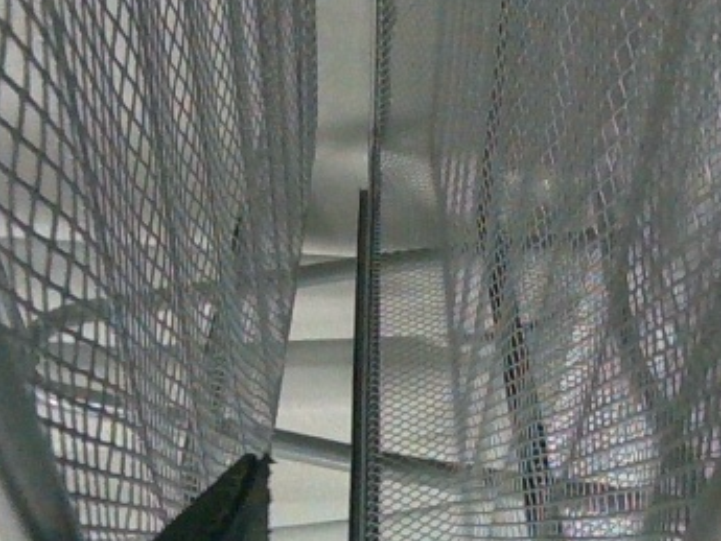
how far between the spot at 36,471 and the spot at 32,393
Answer in inches. -> 0.3 in.
The spot at 425,458 — depth, in inches? -> 10.9 in.
Where along the depth axis is the spot at 9,400, counting from the camera, in inches? -> 2.8 in.
Along the viewing direction, how far away is the spot at 32,393, in inches? -> 3.0 in.
In this picture, how far from the camera is the spot at 251,473, in inches? -> 3.9 in.
